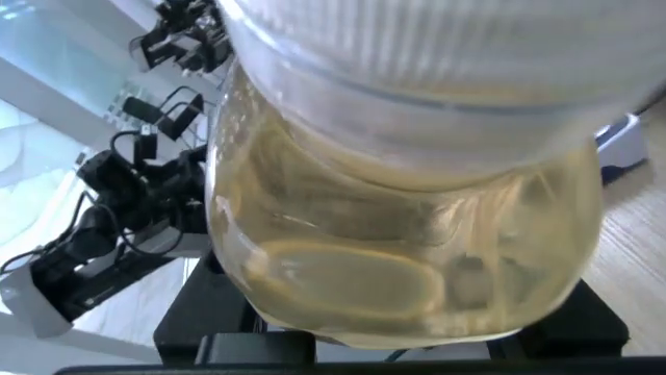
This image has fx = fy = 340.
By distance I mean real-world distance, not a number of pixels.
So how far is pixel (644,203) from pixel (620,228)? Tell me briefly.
Pixel (644,203) and pixel (620,228) are 36 millimetres apart.
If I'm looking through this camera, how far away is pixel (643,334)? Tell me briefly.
The z-distance from the camera to pixel (643,334) is 294 millimetres.
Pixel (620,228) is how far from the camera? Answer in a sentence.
The estimated depth of pixel (620,228) from the camera is 348 millimetres.
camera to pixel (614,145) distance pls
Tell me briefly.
The depth of pixel (614,145) is 361 millimetres.
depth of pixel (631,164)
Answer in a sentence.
Relative to the camera, pixel (631,164) sits at a depth of 374 millimetres.
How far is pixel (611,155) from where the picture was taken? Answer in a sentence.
Seen from the camera, pixel (611,155) lies at a depth of 365 millimetres.
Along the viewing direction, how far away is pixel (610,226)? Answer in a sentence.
The distance from the camera to pixel (610,226) comes out to 354 millimetres.
